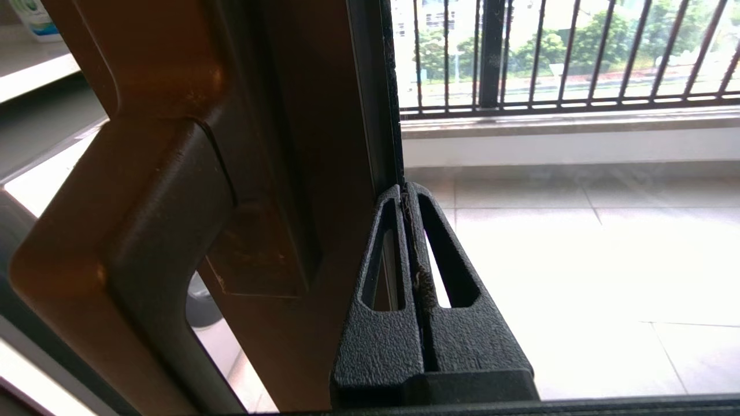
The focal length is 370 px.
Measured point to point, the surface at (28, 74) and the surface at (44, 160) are 27.8 centimeters apart.
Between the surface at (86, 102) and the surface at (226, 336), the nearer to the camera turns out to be the surface at (86, 102).
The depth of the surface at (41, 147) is 60.5 centimeters.
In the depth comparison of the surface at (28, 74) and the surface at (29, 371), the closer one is the surface at (29, 371).
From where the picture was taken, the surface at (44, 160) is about 59.8 centimeters away.
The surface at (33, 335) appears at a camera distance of 60.0 centimeters.
